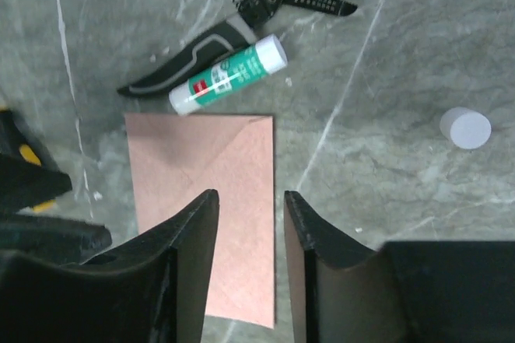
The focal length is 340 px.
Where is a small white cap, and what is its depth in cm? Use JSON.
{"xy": [465, 127], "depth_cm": 17.6}
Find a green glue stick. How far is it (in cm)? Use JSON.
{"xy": [259, 61], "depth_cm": 19.2}
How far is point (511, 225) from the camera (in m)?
0.20
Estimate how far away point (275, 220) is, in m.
0.24
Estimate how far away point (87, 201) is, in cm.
27.4
